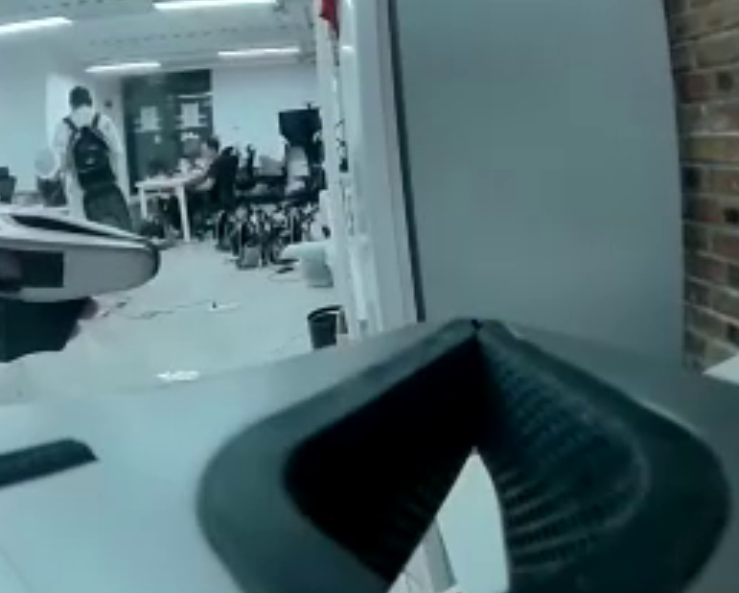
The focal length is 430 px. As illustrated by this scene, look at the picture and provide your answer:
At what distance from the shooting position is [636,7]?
0.500 meters

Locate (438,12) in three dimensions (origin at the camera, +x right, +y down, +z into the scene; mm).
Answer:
(79, -368, 487)

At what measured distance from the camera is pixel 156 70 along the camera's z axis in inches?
151.06

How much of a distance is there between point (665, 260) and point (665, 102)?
28.1 centimetres

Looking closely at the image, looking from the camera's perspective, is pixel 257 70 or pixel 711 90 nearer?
pixel 711 90

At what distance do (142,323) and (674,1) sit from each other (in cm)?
334.1

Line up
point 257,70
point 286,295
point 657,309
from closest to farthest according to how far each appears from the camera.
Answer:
1. point 657,309
2. point 286,295
3. point 257,70

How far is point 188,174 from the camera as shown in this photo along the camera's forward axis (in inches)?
165.55

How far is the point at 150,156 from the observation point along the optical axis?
13.601 feet

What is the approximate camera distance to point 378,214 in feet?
1.847

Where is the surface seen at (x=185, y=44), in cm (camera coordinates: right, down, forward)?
(-187.6, -219.7, 365.6)

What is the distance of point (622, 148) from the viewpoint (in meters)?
0.581

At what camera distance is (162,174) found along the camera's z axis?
13.789 feet

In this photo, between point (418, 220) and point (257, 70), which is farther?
point (257, 70)

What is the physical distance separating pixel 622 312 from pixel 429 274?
1.143ft

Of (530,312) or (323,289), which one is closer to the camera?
(530,312)

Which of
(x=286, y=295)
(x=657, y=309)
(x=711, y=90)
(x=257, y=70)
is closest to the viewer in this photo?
(x=711, y=90)

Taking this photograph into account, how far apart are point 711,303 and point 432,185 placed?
0.601 metres

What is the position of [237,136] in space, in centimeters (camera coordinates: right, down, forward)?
(-133.2, -144.9, 408.2)

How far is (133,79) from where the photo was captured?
385.3 centimetres

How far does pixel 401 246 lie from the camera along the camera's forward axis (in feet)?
1.927

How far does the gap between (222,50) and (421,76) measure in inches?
157.88

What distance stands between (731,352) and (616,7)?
26.47 inches
